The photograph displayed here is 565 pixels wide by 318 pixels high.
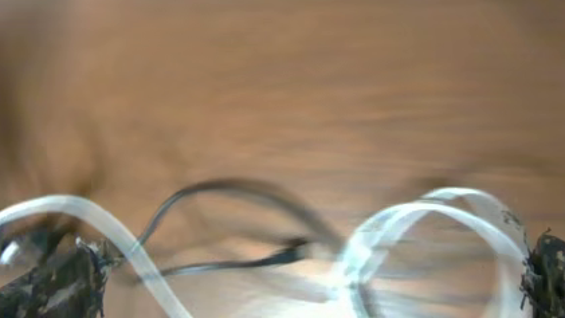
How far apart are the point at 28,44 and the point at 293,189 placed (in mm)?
316

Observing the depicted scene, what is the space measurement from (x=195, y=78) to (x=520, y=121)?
9.13 inches

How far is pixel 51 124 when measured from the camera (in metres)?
0.412

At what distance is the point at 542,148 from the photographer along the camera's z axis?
0.783ft

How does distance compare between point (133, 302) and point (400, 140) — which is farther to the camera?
point (133, 302)

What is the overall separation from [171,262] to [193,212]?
0.044m

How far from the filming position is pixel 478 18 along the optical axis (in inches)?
9.98

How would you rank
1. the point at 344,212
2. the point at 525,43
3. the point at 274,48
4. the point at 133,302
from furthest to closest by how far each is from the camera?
the point at 133,302
the point at 274,48
the point at 344,212
the point at 525,43

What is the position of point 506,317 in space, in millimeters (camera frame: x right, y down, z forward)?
(127, 90, 247)

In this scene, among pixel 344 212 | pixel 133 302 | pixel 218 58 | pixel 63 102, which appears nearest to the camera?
pixel 344 212

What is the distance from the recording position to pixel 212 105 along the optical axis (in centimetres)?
33.5

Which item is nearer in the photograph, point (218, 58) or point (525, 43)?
point (525, 43)

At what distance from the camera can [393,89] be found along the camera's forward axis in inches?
10.85

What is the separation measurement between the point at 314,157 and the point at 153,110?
0.147 m

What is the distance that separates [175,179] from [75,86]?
14.1 centimetres

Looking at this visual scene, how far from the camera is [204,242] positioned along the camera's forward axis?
33.6cm

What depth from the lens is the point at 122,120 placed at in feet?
1.229

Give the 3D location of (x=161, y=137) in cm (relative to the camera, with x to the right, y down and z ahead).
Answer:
(-9.7, -1.8, 35.6)

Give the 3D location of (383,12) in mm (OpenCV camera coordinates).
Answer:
(66, -97, 279)

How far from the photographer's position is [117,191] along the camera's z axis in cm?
37.5

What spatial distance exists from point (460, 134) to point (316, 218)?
0.108 metres

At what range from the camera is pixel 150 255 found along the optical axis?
1.175ft

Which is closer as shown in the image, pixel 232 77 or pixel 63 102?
pixel 232 77
